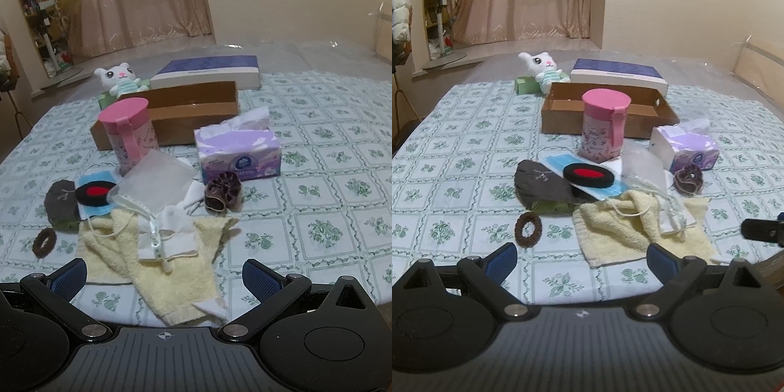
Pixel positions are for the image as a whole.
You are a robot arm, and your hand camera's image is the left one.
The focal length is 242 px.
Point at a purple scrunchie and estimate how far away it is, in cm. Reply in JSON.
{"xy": [222, 190], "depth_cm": 34.4}
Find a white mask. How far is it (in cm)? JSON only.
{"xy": [165, 237], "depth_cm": 30.7}
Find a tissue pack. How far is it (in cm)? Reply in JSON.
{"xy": [239, 150], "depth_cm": 35.2}
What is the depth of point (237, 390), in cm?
3.9
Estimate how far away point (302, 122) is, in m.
0.474
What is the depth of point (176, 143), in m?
0.507
